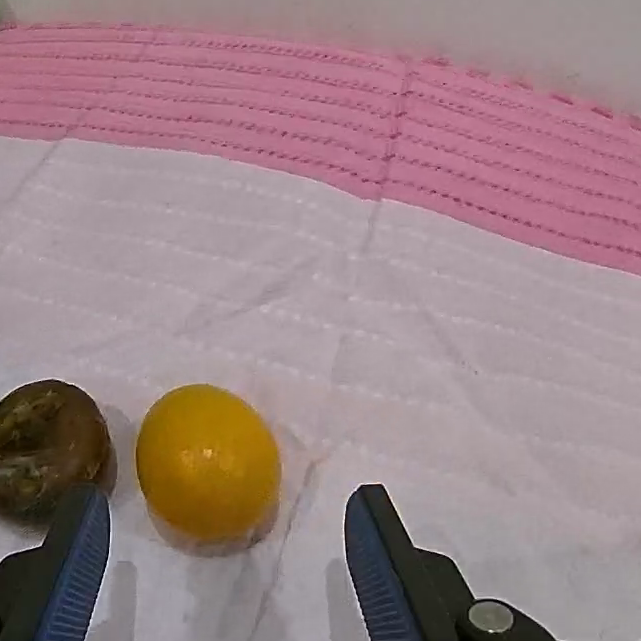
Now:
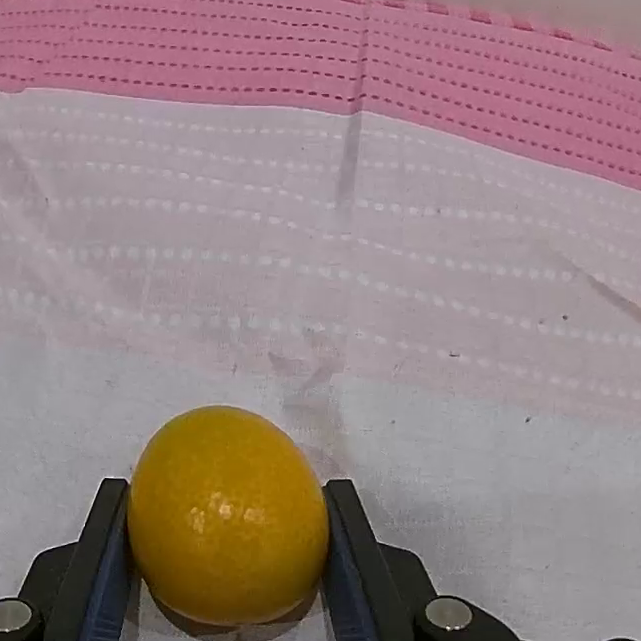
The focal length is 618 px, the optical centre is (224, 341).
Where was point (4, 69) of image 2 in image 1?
[339, 161]
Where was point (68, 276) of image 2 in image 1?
[519, 470]
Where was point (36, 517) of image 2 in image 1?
out of view
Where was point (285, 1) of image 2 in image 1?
[587, 122]
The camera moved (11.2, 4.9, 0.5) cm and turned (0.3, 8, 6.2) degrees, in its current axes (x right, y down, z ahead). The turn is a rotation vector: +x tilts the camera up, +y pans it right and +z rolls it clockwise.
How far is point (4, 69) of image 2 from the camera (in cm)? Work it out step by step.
Same point in image 1: (339, 161)
Lens distortion: too large to triangulate
Depth ≈ 26.4 cm
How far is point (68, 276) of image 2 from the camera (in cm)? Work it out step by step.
Same point in image 1: (519, 470)
Lens distortion: too large to triangulate
Depth ≈ 17.1 cm
